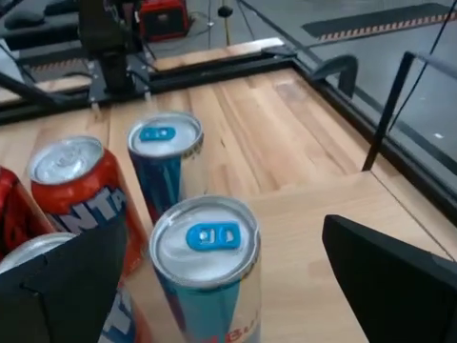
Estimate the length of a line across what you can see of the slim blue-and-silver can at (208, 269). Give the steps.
Real span ≈ 4.8 cm
Edges: (154, 269), (260, 269)
Span in pixels = 260 − 154 = 106 px
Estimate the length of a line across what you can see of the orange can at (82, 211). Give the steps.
Real span ≈ 5.6 cm
Edges: (53, 223), (127, 194)
Span in pixels = √((127 − 53)² + (223 − 194)²) = 79 px
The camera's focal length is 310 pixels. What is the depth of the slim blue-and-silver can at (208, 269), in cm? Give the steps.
Depth = focal length × real span ÷ span in pixels = 310 × 4.8 ÷ 106 = 14.0 cm
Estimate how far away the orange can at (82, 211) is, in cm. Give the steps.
Depth = focal length × real span ÷ span in pixels = 310 × 5.6 ÷ 79 = 22.0 cm
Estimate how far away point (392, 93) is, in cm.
28.8
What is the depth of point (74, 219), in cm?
21.7
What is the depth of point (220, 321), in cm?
14.8
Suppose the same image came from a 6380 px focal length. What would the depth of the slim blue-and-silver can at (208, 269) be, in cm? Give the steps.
Depth = focal length × real span ÷ span in pixels = 6380 × 4.8 ÷ 106 = 288.9 cm
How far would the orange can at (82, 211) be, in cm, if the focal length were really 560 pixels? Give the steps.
Depth = focal length × real span ÷ span in pixels = 560 × 5.6 ÷ 79 = 39.7 cm
